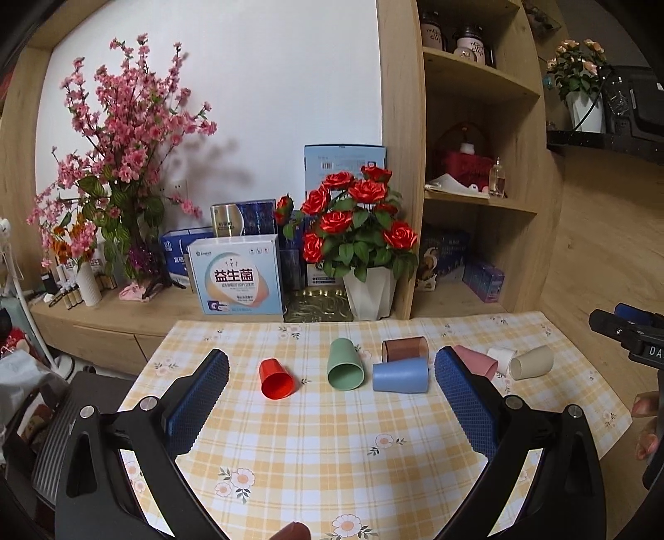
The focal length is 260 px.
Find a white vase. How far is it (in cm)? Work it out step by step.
Pixel: (369, 298)
Opposite edges: (348, 296), (393, 292)
Apparent span = sqrt((393 - 348)^2 + (296 - 292)^2) = 45 px
True span ≈ 12.8 cm
Depth = focal length * true span / apparent span = 260 * 12.8 / 45 = 74.0 cm
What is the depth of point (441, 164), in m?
0.750
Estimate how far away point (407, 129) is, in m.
0.556
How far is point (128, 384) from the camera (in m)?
0.690
